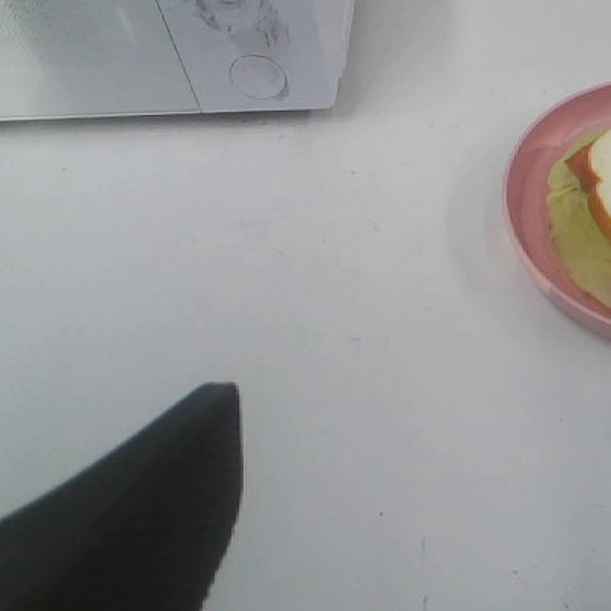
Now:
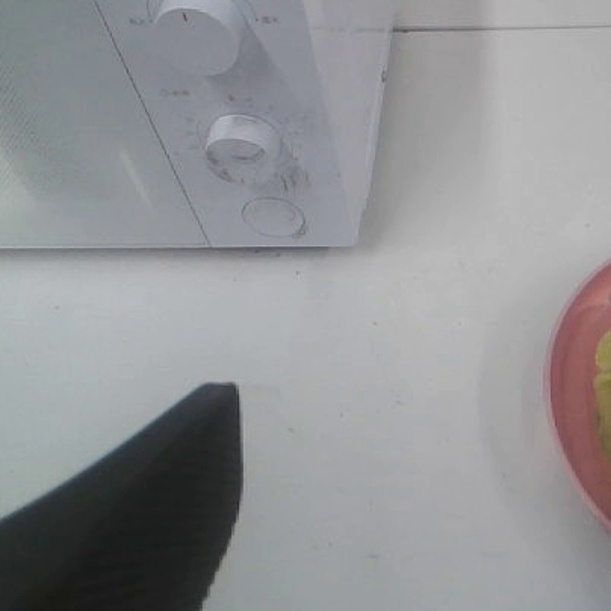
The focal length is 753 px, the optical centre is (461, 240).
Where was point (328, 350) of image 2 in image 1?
[312, 193]
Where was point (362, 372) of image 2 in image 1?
[342, 209]
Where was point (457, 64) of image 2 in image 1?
out of view
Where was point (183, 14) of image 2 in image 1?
out of view
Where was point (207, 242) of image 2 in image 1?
[199, 108]
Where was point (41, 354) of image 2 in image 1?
[52, 206]
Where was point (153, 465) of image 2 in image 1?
on the gripper
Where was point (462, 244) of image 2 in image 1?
[430, 108]
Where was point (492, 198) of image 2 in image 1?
[457, 72]
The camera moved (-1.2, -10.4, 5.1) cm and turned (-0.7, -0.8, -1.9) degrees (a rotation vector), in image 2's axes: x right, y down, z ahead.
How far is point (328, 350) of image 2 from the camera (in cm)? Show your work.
Same point in image 1: (312, 193)
Lens distortion: small
With the camera's turn undone = (312, 193) rotated by (0.7, 0.8, 1.9) degrees = (325, 179)
Shift in y = 179 - 350 = -171 px
Pixels from centre = 179 - 240 = -61 px
Depth = (focal length * move down - pixels from centre * move ahead) / shift = (753 * (-10.4) - (-61) * 5.1) / (-171) = (-7831.2 - (-311.1)) / (-171) = -7520.1 / (-171) = 44.0 cm
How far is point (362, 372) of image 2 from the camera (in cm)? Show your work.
Same point in image 1: (342, 209)
Lens distortion: small
With the camera's turn undone = (342, 209) rotated by (0.7, 0.8, 1.9) degrees = (354, 196)
Shift in y = 196 - 372 = -176 px
Pixels from centre = 196 - 240 = -44 px
Depth = (focal length * move down - pixels from centre * move ahead) / shift = (753 * (-10.4) - (-44) * 5.1) / (-176) = (-7831.2 - (-224.4)) / (-176) = -7606.8 / (-176) = 43.2 cm
